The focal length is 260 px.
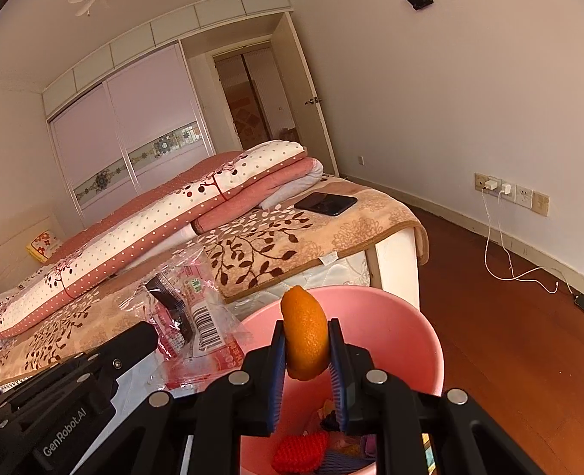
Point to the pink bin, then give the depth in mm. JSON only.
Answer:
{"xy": [396, 326], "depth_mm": 238}

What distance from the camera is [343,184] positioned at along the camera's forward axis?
0.677 m

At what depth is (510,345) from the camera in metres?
0.538

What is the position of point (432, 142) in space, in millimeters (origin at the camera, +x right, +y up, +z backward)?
(756, 538, -1239)

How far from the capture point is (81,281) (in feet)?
1.993

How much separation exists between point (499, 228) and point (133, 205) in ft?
6.879

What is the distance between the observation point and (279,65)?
282.4cm

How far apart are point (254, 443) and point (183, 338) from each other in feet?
0.637

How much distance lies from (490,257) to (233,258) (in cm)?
105.7

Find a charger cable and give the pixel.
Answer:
(512,266)

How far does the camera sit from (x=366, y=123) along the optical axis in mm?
1822

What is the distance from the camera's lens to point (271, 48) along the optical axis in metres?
2.770

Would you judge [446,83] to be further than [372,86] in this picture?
No

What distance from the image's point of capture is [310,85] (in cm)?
227.3

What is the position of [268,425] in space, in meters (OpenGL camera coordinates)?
(-0.007, -0.052, -0.060)

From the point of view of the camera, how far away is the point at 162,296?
0.142m

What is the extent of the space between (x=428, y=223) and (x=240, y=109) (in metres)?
2.858

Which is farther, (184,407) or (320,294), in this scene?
(320,294)

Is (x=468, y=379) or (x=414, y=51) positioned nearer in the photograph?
(x=468, y=379)
